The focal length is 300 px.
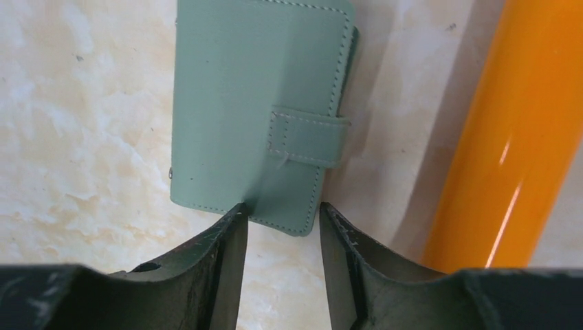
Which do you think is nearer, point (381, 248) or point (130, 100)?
point (381, 248)

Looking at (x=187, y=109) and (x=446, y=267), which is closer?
(x=446, y=267)

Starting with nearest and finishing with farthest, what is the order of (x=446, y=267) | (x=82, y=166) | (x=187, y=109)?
(x=446, y=267) < (x=187, y=109) < (x=82, y=166)

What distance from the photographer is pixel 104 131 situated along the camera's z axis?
0.173m

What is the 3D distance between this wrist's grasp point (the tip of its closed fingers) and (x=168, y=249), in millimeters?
90

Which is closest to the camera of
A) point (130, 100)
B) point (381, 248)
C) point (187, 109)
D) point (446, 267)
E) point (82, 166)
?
point (381, 248)

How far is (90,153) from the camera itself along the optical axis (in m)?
0.181

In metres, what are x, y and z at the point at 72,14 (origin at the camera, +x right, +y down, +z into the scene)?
(-0.116, -0.081, 0.156)

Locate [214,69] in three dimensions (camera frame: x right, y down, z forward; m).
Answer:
(-0.033, -0.042, 0.126)

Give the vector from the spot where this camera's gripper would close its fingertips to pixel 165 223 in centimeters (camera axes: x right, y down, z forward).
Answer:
(-7.4, 1.4, 3.3)

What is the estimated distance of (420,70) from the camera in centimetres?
12.2

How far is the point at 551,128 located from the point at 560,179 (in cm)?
1.8

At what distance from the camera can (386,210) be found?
0.143m

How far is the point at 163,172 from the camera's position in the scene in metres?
0.171

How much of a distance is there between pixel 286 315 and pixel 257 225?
0.061 m

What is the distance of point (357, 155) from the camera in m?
0.139

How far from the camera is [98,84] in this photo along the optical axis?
0.540ft

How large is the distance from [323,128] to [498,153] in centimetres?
6.0

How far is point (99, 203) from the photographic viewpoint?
0.192 m

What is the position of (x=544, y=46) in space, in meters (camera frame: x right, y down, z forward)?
(0.073, -0.035, 0.085)

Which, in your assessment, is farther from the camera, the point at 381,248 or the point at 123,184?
the point at 123,184

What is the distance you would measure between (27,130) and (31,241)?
90 mm

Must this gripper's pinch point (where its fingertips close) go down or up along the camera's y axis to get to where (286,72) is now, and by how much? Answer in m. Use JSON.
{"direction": "up", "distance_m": 0.058}

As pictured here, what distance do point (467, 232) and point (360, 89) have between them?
2.77 inches

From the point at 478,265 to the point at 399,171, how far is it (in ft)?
0.161

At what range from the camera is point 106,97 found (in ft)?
0.544

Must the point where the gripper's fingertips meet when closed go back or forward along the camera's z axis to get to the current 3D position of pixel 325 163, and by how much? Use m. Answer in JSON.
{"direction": "back", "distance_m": 0.026}
